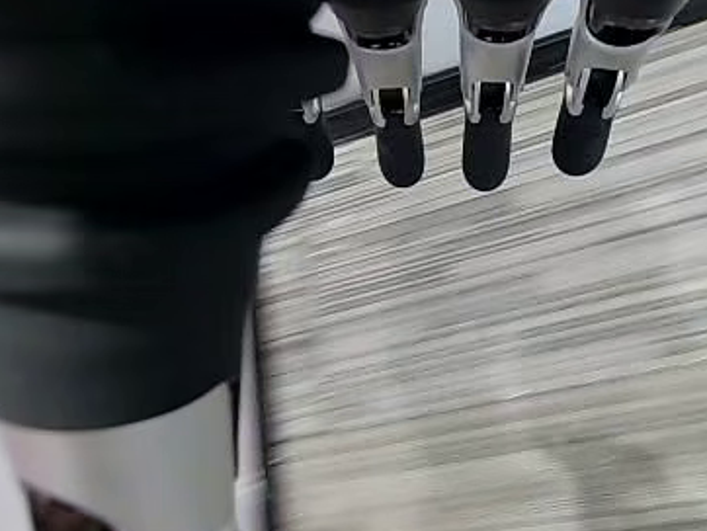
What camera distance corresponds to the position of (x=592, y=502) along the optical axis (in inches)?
23.43

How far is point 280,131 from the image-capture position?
7.1cm

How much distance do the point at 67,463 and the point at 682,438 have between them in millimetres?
639

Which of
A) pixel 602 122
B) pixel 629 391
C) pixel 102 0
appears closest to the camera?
pixel 102 0

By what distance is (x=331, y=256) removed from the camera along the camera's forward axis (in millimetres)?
799

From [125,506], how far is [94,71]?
0.153 ft

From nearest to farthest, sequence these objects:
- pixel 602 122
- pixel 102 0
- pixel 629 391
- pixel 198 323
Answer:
pixel 102 0, pixel 198 323, pixel 602 122, pixel 629 391

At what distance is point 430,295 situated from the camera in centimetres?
73.3

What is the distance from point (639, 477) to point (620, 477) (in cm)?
1.9

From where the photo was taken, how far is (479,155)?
188mm

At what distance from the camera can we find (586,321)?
0.646m

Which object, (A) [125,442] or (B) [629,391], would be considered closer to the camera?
(A) [125,442]

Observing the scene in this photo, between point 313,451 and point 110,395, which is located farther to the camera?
point 313,451

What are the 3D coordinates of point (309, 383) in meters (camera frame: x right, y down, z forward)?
(-0.054, 0.147, 0.766)

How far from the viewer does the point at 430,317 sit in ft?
2.381

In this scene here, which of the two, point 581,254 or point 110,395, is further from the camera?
point 581,254

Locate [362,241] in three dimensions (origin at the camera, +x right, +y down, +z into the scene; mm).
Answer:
(12, -30, 788)

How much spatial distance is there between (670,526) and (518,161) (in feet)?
1.422

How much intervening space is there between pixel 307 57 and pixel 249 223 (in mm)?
19

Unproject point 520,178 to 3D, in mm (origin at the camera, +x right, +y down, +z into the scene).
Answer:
(198, -103, 722)

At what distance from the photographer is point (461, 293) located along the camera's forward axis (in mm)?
717

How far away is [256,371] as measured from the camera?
0.787 m

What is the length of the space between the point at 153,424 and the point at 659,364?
63.7 cm
